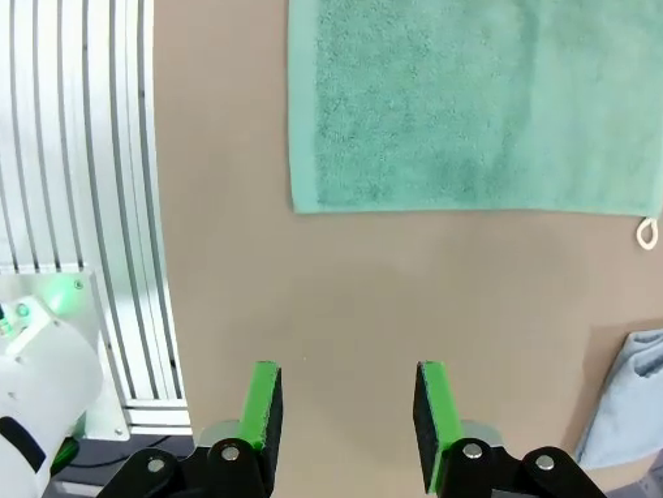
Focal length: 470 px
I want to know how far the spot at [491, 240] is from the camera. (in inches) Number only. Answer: 14.0
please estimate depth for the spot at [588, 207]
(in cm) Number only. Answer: 35.4
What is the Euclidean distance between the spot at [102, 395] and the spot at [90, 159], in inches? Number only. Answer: 11.0
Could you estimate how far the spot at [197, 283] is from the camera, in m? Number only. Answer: 0.345
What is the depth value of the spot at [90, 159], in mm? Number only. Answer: 430
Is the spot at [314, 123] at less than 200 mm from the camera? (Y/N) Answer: N
